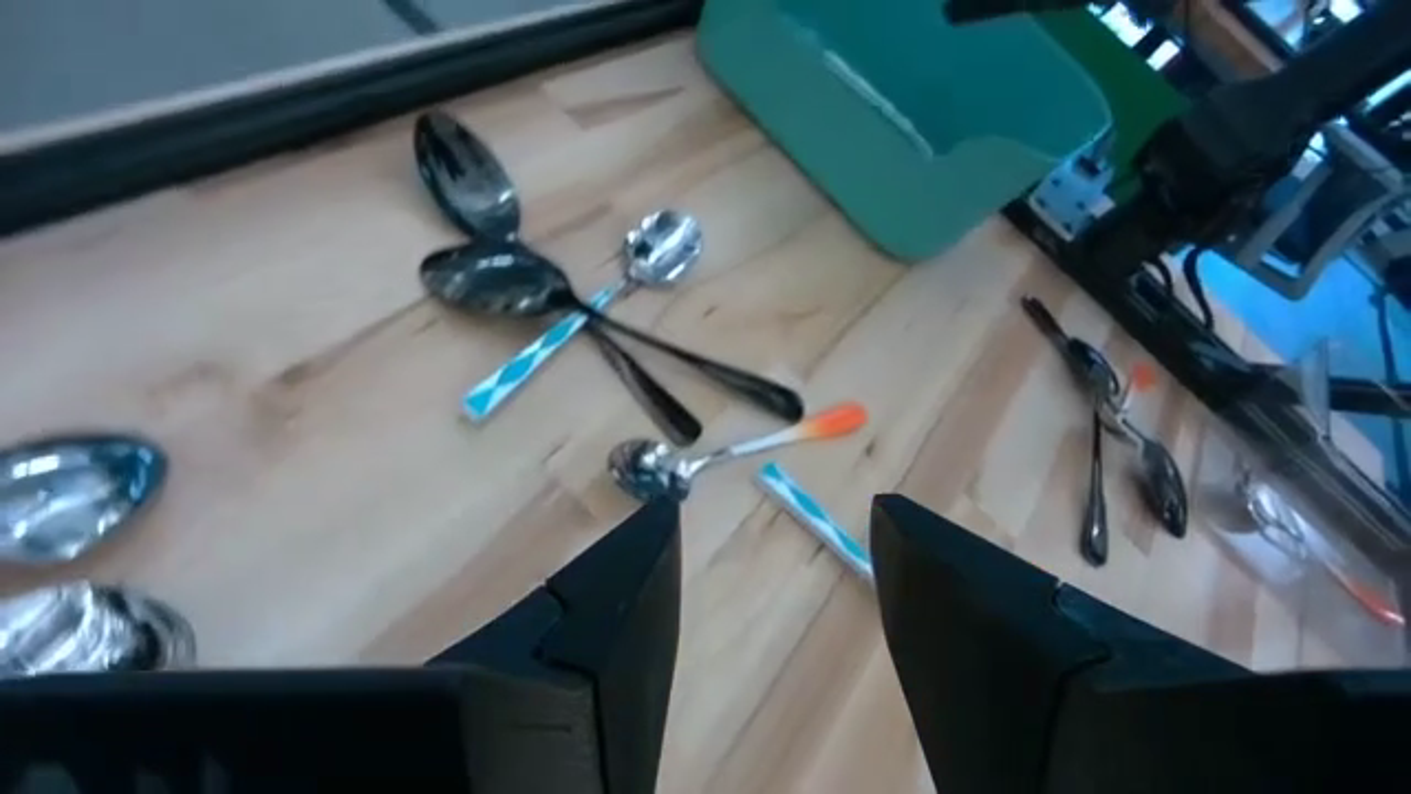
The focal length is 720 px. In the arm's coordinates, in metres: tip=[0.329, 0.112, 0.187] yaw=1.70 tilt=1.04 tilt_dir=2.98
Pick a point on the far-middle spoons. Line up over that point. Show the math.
Far-middle spoons: pixel (572, 325)
Where the gripper would land: (501, 745)
Error right in the picture ≈ -0.001 m
Error up in the picture ≈ 0.182 m
Picture right, in the arm's axes = (cos(yaw), sin(yaw)) = (cos(1.70), sin(1.70)) = (-0.129, 0.992)
Picture up, in the arm's axes = (-sin(yaw), cos(yaw)) = (-0.992, -0.129)
Move = error right * picture right + error up * picture up = -0.001 * (-0.129, 0.992) + 0.182 * (-0.992, -0.129) = (-0.180, -0.024) m
Target = tip + move = (0.329, 0.112) + (-0.180, -0.024) = (0.149, 0.088) m
Length of the move = sqrt((-0.180)^2 + (-0.024)^2) = 0.182 m
Lined up already (within 0.02 m)? 0.182 >= 0.02, so no
